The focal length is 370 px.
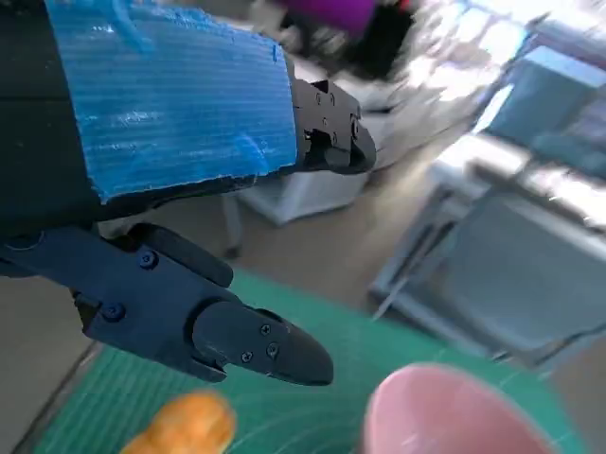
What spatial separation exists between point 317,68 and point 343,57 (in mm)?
211

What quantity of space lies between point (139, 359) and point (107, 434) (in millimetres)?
67

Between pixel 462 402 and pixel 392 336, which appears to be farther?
pixel 392 336

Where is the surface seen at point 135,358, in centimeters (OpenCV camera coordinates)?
(-15.2, 11.9, 33.7)

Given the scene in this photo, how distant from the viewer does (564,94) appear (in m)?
1.015

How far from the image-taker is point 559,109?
104.0 centimetres

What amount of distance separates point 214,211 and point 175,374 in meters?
1.221

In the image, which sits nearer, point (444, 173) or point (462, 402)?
point (462, 402)

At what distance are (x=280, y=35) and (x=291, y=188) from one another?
0.604 m

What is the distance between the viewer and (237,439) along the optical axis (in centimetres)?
31.5

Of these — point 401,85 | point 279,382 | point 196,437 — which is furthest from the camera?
point 401,85

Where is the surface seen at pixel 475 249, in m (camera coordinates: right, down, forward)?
(0.443, 0.051, 0.943)

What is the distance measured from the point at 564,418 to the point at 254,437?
42.3cm

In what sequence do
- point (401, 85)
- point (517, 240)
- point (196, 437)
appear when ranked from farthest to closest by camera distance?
point (401, 85) > point (517, 240) > point (196, 437)

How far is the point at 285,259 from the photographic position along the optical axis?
1419 mm

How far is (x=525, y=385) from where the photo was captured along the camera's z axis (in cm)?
50.4

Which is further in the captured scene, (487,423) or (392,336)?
(392,336)

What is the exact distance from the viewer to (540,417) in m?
0.466

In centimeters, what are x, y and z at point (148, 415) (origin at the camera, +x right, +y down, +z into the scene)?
(-12.7, 15.4, 30.4)

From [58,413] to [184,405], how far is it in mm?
99

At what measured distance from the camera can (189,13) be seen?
0.064m

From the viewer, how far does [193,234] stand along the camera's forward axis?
136.9 centimetres

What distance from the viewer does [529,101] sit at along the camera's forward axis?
3.437ft
